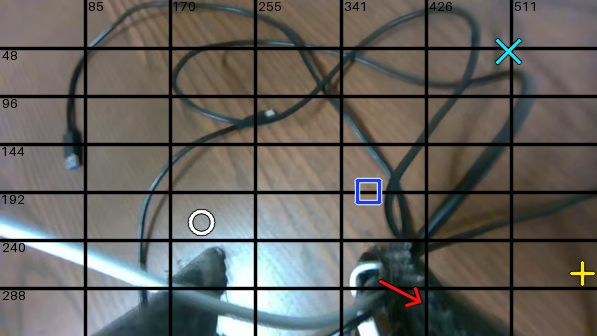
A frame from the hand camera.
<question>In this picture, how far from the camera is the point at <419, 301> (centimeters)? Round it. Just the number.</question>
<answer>7</answer>
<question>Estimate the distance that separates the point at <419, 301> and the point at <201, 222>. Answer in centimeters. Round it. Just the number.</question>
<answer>21</answer>
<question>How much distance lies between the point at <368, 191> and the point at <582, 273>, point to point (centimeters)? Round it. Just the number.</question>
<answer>13</answer>
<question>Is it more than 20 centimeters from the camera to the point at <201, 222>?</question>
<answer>Yep</answer>
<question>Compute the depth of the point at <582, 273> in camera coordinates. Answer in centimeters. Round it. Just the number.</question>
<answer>18</answer>
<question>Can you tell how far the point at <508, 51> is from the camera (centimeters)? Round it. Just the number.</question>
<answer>22</answer>
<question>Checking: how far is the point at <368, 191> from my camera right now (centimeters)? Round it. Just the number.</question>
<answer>22</answer>
